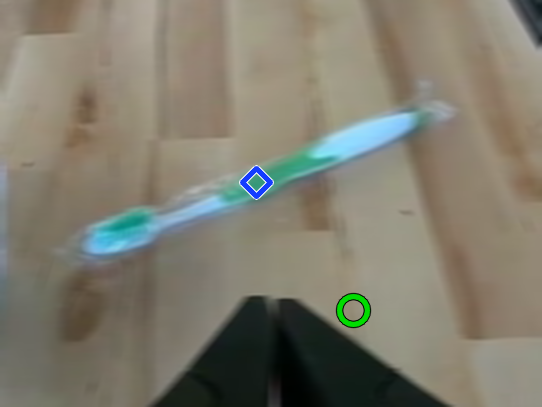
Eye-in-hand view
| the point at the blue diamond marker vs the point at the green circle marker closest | the point at the green circle marker |
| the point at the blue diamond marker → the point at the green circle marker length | 8 centimeters |
